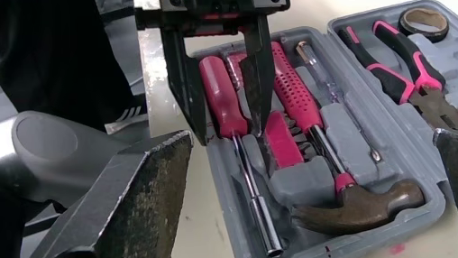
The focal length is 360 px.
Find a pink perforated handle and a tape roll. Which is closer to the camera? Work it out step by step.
Pink perforated handle: pixel (292, 92), depth: about 25.8 cm
Tape roll: pixel (428, 23), depth: about 32.2 cm
Comparison: 25.8 < 32.2
Closer: pink perforated handle
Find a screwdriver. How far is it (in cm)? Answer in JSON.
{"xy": [220, 93], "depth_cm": 25.1}
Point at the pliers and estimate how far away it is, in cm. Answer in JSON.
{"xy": [422, 93], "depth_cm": 26.3}
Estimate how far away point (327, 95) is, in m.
0.27
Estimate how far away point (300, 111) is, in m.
0.25
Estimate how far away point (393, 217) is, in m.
0.19
